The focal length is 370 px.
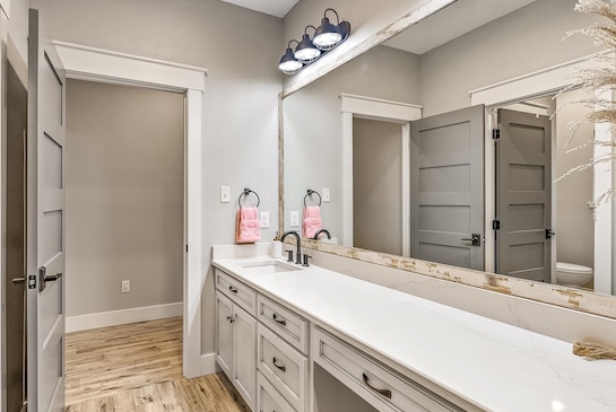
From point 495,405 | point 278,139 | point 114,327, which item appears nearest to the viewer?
point 495,405

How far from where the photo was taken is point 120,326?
3540 mm

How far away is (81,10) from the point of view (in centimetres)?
223

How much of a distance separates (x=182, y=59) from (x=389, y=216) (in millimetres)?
1815

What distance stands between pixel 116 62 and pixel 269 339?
77.8 inches

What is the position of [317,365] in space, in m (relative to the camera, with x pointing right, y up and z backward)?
(0.03, -0.62, -1.46)

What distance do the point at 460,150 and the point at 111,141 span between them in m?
3.30

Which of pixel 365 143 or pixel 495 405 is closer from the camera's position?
pixel 495 405

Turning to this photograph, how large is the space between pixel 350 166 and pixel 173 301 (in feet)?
8.60

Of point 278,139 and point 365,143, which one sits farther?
point 278,139

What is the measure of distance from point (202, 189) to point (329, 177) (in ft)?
3.03

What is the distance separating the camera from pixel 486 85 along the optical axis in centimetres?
145

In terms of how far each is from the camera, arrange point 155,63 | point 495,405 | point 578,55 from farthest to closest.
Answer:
point 155,63
point 578,55
point 495,405

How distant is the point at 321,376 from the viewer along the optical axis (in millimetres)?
1472

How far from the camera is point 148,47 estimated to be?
2.45 m

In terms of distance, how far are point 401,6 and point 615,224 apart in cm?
135

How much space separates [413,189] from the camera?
5.92 feet

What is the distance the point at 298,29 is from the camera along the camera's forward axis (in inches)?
106

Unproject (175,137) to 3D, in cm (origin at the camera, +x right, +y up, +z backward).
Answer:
(-141, 74, -387)

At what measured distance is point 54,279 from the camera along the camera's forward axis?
1.63m

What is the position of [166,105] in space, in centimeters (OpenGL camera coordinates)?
(-148, 106, -380)

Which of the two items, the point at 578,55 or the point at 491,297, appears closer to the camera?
the point at 578,55

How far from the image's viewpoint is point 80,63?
7.31ft
